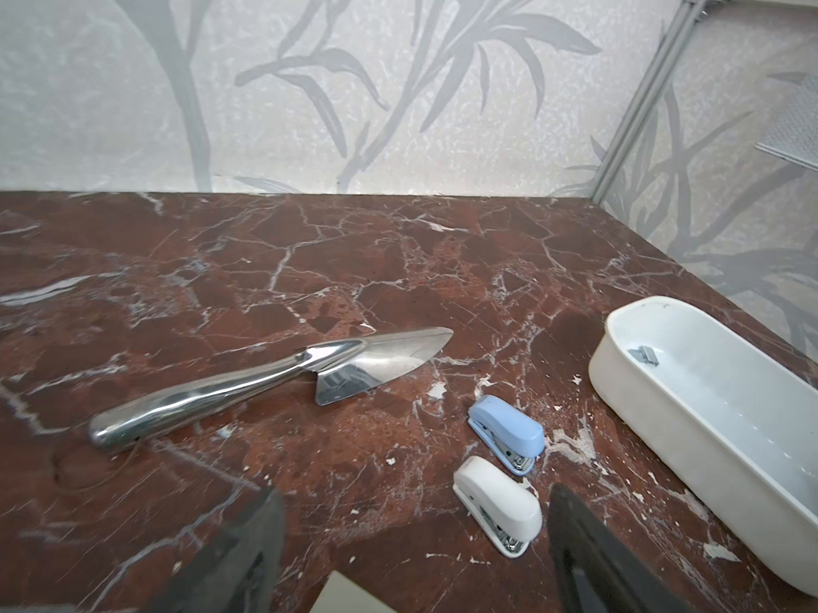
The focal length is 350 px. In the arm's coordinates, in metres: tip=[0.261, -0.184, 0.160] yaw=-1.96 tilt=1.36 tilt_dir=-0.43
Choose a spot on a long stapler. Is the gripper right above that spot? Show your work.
Long stapler: at (344, 599)
Spot straight below the gripper: below the picture
Gap right in the picture ≈ -0.008 m
Gap up in the picture ≈ 0.010 m
Picture right, in the arm's axes = (cos(yaw), sin(yaw)) = (cos(-1.96), sin(-1.96)) = (-0.379, -0.925)
Picture up, in the arm's axes = (-sin(yaw), cos(yaw)) = (0.925, -0.379)
Move = gap right × picture right + gap up × picture up = -0.008 × (-0.379, -0.925) + 0.010 × (0.925, -0.379) = (0.012, 0.004) m
New position = tip + move = (0.261, -0.184) + (0.012, 0.004) = (0.273, -0.180) m
Length of the move = √(0.012² + 0.004²) = 0.013 m
Lined up (within 0.02 m)? 0.013 < 0.02, so yes
